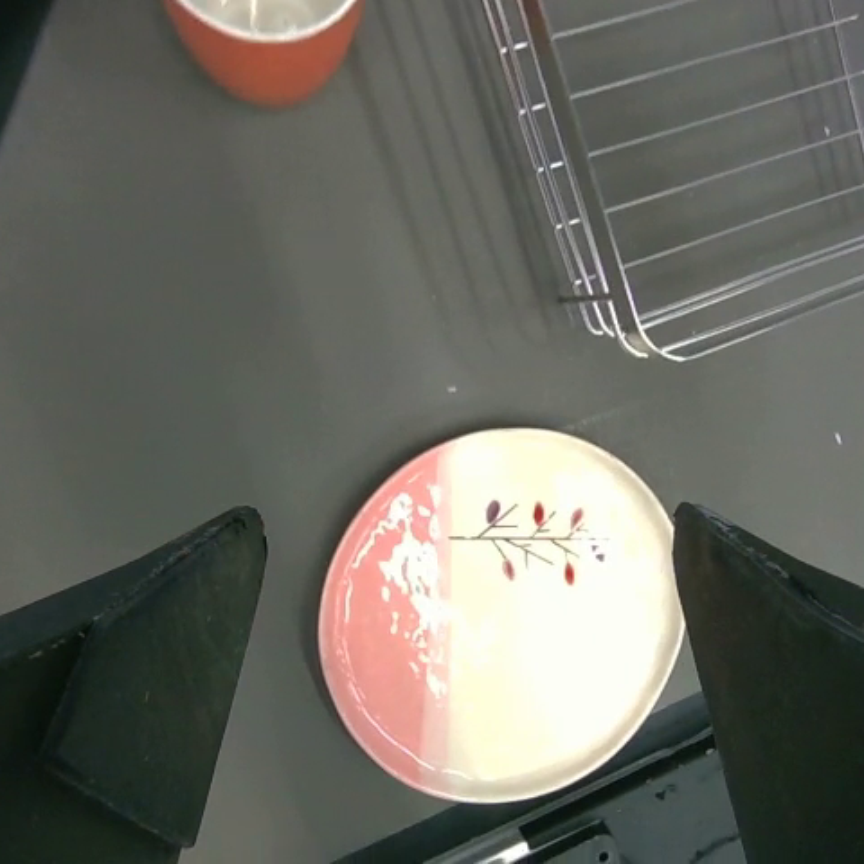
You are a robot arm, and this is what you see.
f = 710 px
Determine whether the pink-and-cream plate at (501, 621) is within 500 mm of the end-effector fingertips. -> yes
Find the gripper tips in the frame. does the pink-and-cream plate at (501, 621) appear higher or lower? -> In the frame, the pink-and-cream plate at (501, 621) appears lower than the gripper tips.
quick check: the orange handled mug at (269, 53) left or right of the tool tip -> left
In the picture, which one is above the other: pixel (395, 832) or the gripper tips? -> The gripper tips appear above pixel (395, 832) in the picture.
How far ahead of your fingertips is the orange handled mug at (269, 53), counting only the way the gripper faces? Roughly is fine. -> Around 0.19 m forward.
